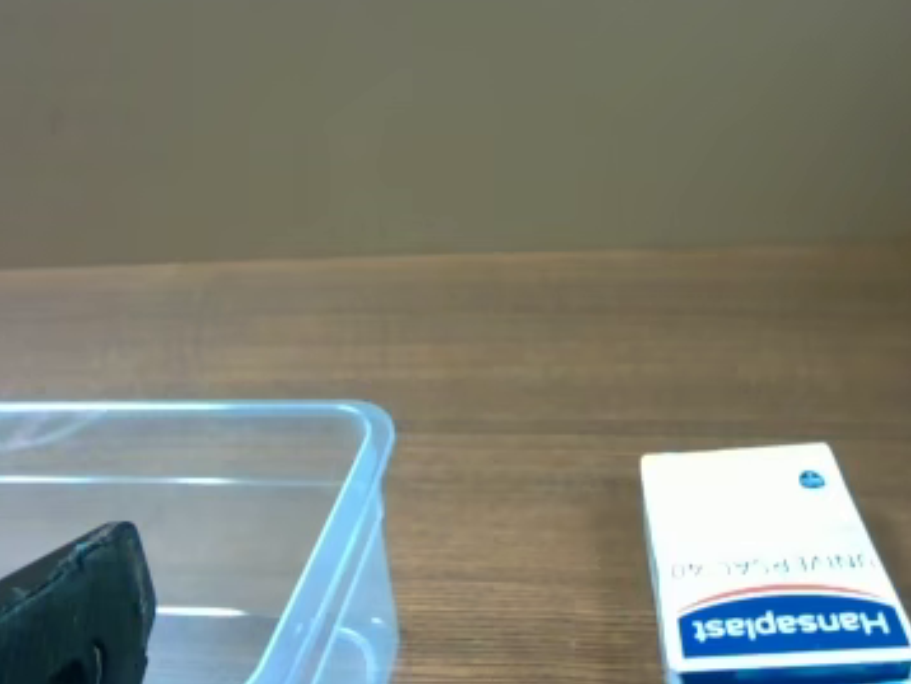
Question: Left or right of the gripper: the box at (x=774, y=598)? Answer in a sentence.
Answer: Horizontally, the box at (x=774, y=598) is offset from the gripper to the right.

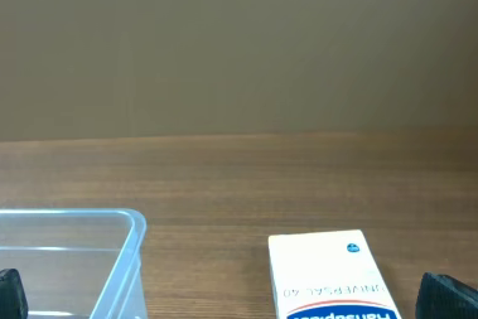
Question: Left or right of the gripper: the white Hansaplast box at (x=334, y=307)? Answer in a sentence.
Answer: Horizontally, the white Hansaplast box at (x=334, y=307) is offset from the gripper to the right.

